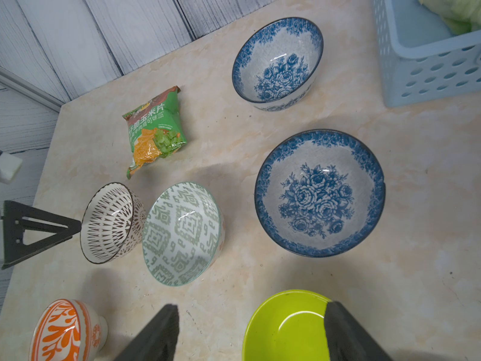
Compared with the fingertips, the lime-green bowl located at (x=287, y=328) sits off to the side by 0.039 m to the right.
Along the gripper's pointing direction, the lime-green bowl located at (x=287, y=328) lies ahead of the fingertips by 0.066 m.
